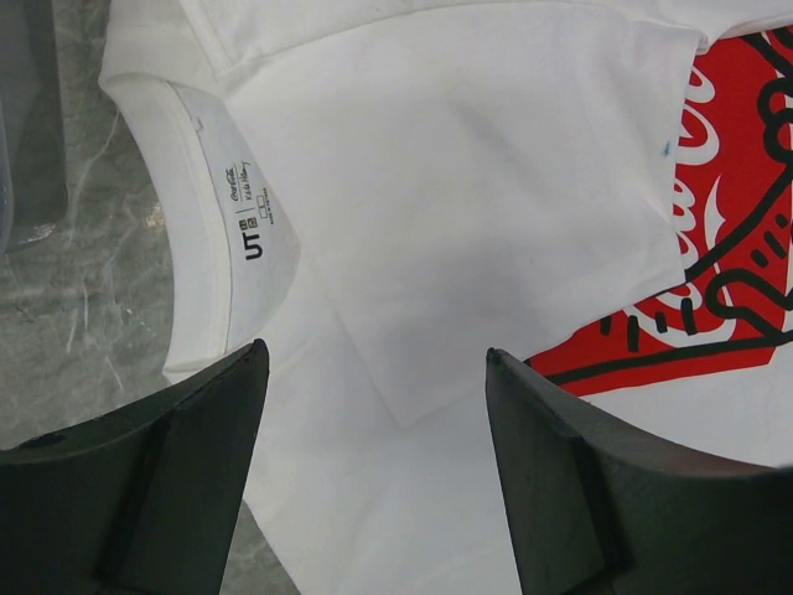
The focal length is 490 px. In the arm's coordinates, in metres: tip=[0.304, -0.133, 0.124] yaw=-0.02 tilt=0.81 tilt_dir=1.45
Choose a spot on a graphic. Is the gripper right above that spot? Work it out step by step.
Graphic: at (725, 321)
Spot straight below the gripper: (365, 318)
Error right in the picture ≈ 0.204 m
Error up in the picture ≈ -0.003 m
Picture right, in the arm's axes = (cos(yaw), sin(yaw)) = (cos(-0.02), sin(-0.02)) = (1.000, -0.020)
Picture up, in the arm's axes = (-sin(yaw), cos(yaw)) = (0.020, 1.000)
Move = error right · picture right + error up · picture up = 0.204 · (1.000, -0.020) + (-0.003) · (0.020, 1.000) = (0.204, -0.007) m
Goal = tip + move = (0.304, -0.133) + (0.204, -0.007) = (0.508, -0.140) m
Length of the move = √(0.204² + (-0.007)²) = 0.204 m
Lined up (within 0.02 m)? 0.204 ≥ 0.02, so no
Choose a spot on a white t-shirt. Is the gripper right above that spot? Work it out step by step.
White t-shirt: at (466, 160)
Spot straight below the gripper: (365, 318)
Error right in the picture ≈ 0.052 m
Error up in the picture ≈ 0.082 m
Picture right, in the arm's axes = (cos(yaw), sin(yaw)) = (cos(-0.02), sin(-0.02)) = (1.000, -0.020)
Picture up, in the arm's axes = (-sin(yaw), cos(yaw)) = (0.020, 1.000)
Move = error right · picture right + error up · picture up = 0.052 · (1.000, -0.020) + 0.082 · (0.020, 1.000) = (0.054, 0.081) m
Goal = tip + move = (0.304, -0.133) + (0.054, 0.081) = (0.358, -0.052) m
Length of the move = √(0.054² + 0.081²) = 0.097 m
Lined up (within 0.02 m)? 0.097 ≥ 0.02, so no
